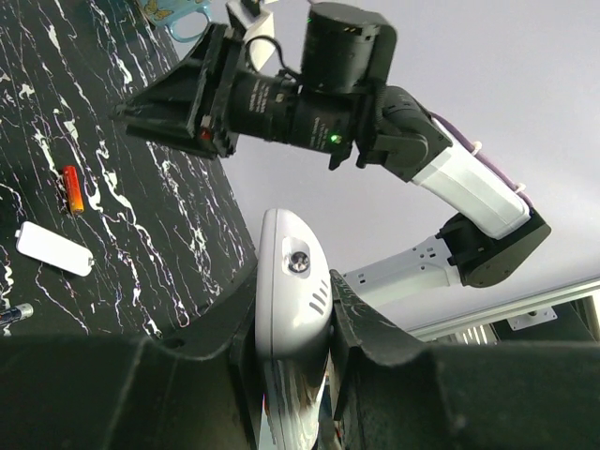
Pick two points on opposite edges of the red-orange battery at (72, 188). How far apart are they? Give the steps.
Physical size ≈ 4.6 cm
Opposite edges: (68, 166), (77, 214)
Apparent size = √((77 - 68)² + (214 - 166)²) = 49 px
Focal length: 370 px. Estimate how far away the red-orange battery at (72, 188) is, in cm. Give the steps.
Distance from the camera = focal length × physical size / apparent size = 370 × 4.6 / 49 = 34.7 cm
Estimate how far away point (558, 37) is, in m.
0.725
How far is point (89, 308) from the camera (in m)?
0.308
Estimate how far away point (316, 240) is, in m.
0.104
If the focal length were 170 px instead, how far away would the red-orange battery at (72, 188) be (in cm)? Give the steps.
Distance from the camera = focal length × physical size / apparent size = 170 × 4.6 / 49 = 16.0 cm
